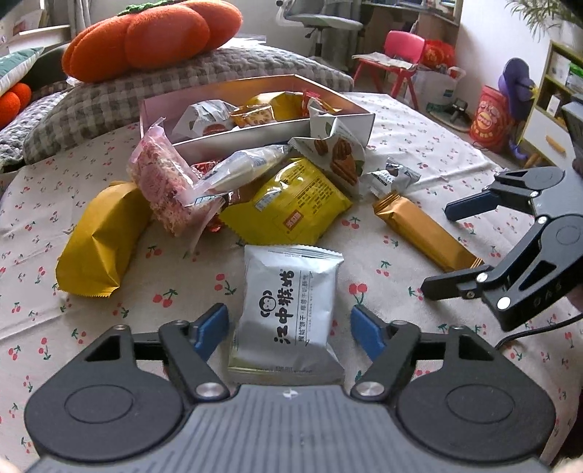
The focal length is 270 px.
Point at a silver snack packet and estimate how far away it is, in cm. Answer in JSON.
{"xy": [289, 309], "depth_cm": 14.4}
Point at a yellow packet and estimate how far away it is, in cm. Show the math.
Location: (291, 203)
Endpoints: (261, 186), (317, 241)
Size in pixels = √((317 − 261)² + (241 − 186)²) = 78 px
Physical size ≈ 5.4 cm
Distance from the camera = focal length × physical size / size in pixels = 270 × 5.4 / 78 = 18.7 cm
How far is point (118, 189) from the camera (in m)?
0.178
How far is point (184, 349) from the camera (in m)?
0.079
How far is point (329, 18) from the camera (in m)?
1.247
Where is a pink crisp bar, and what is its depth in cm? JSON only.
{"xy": [162, 181], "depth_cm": 16.7}
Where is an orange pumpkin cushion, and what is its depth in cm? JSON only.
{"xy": [153, 32], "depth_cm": 27.2}
